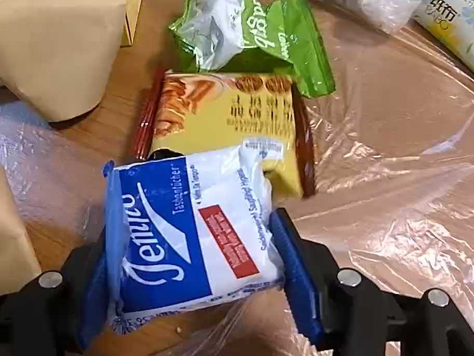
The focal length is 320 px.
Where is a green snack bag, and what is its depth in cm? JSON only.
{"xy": [223, 31], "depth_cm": 16.7}
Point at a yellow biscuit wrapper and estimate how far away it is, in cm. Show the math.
Position in the image: (203, 111)
Edge pixels: (153, 128), (295, 136)
Span in the image = sqrt((295 - 153)^2 + (136 - 128)^2) = 142 px
True span ≈ 6.6 cm
Distance from the camera = focal length * true span / span in the image = 320 * 6.6 / 142 = 14.9 cm
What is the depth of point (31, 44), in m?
0.154
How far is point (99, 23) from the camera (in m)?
0.162
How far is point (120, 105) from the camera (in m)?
0.191
